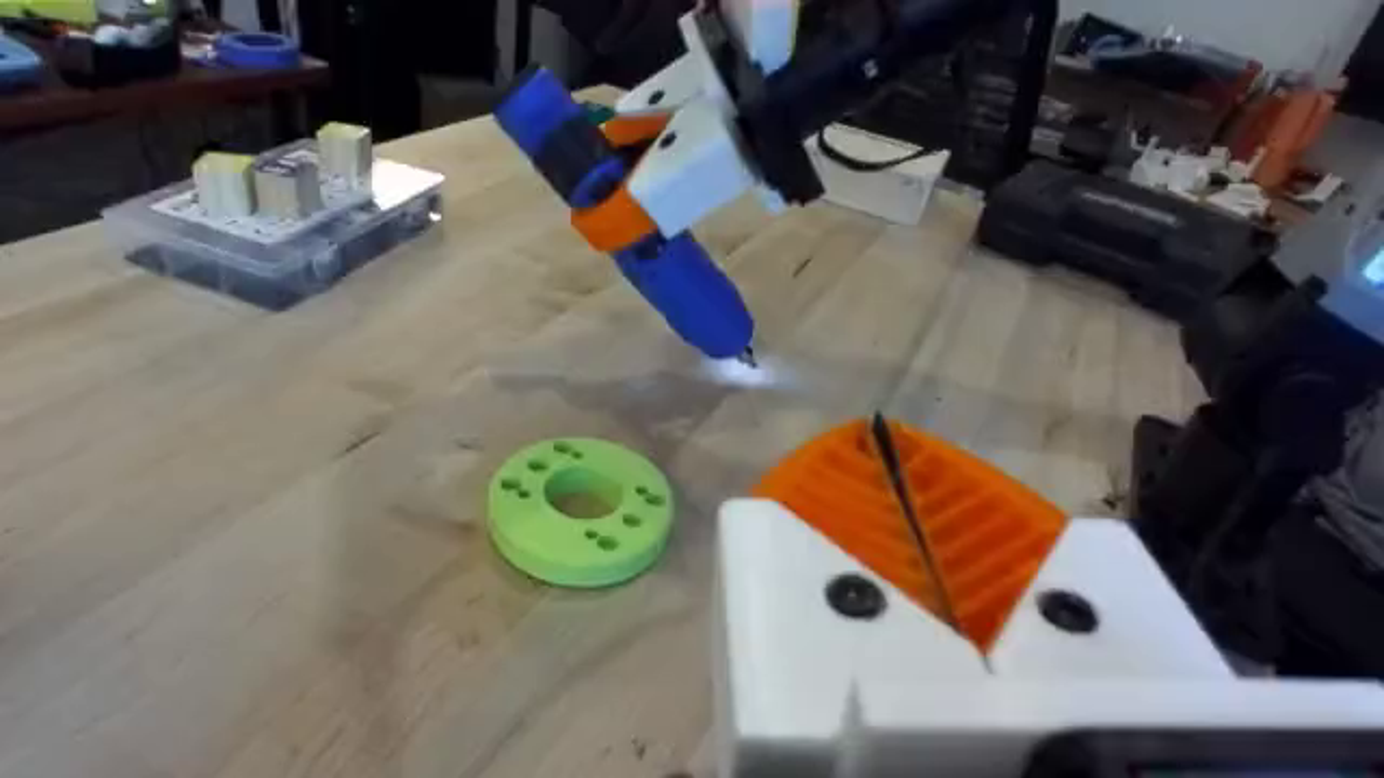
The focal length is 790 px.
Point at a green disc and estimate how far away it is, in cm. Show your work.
Location: (578, 493)
Edges: (489, 513), (671, 513)
Span in pixels = 671 - 489 = 182 px
Real span ≈ 8.3 cm
Distance = focal length · real span / span in pixels = 790 · 8.3 / 182 = 36.0 cm
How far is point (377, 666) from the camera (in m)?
0.30
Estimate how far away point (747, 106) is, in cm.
35.2
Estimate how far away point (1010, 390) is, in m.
0.56
